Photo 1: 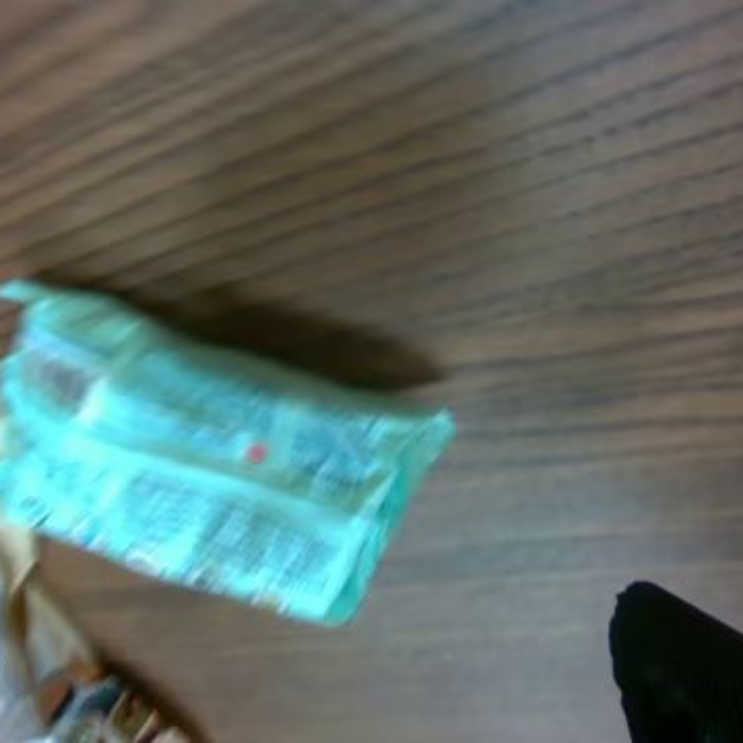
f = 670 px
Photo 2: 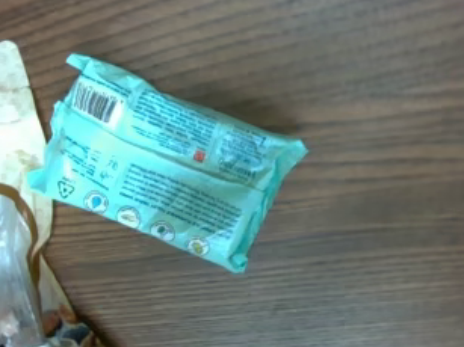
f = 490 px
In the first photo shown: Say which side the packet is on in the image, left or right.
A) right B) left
B
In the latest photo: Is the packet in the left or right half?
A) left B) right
A
